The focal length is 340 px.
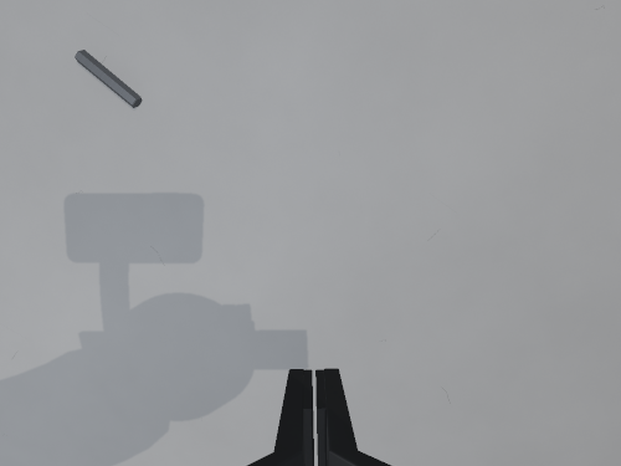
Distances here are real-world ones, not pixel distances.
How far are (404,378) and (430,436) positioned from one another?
47mm

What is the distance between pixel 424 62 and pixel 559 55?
0.202ft

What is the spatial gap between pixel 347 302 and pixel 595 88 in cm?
16.1

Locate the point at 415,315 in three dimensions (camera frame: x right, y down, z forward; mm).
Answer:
(60, 47, 198)

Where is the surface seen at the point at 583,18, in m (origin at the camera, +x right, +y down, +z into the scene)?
(0.123, -0.097, 0.156)

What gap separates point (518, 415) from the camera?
212mm

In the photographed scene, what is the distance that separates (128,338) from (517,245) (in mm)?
233

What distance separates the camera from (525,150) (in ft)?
0.564

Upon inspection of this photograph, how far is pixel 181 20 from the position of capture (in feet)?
0.543

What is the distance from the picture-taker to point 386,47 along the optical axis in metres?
0.163

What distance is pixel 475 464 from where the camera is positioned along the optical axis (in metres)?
0.223

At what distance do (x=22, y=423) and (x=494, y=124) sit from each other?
0.349 m

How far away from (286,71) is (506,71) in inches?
4.11

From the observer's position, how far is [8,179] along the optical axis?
191 mm

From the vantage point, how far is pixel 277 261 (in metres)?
0.195

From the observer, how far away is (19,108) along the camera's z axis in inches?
7.11

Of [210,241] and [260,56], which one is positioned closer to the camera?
[260,56]

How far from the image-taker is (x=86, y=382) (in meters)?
0.224

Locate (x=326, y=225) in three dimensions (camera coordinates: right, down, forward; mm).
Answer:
(8, -4, 188)
